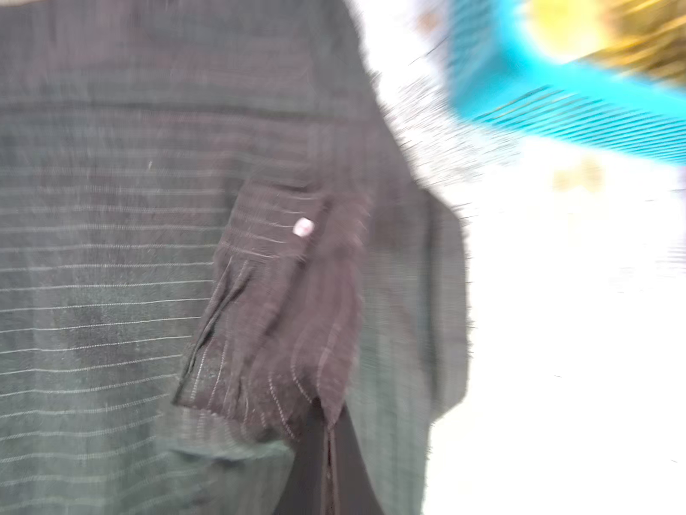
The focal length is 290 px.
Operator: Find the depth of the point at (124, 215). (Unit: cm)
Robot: 18.1
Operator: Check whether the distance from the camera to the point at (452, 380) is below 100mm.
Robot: no
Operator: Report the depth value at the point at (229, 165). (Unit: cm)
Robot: 19.7
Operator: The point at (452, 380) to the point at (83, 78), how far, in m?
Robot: 0.326
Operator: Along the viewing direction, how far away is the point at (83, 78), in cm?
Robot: 17.9
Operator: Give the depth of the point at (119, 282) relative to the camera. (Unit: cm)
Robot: 17.9
